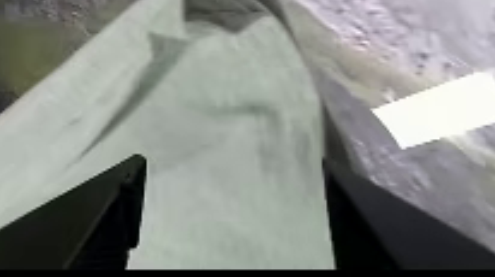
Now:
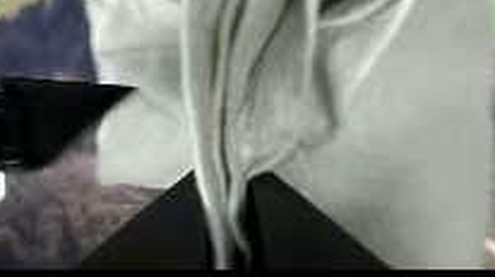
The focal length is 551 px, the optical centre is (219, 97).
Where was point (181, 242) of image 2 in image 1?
on the gripper
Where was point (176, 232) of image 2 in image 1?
on the gripper
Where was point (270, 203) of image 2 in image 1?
on the gripper
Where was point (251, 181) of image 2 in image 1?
on the gripper
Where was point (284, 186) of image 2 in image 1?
on the gripper
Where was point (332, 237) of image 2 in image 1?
on the gripper
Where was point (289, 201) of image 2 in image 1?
on the gripper
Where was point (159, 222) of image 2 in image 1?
on the gripper
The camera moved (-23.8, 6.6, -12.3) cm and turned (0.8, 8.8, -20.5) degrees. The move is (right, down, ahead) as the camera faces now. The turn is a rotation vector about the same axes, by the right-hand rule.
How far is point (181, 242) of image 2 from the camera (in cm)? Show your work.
Match in image 1: it moves with the camera, so can't triangulate
Estimated depth ≈ 10.9 cm
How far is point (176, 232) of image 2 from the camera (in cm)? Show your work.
Match in image 1: it moves with the camera, so can't triangulate
Estimated depth ≈ 11.2 cm
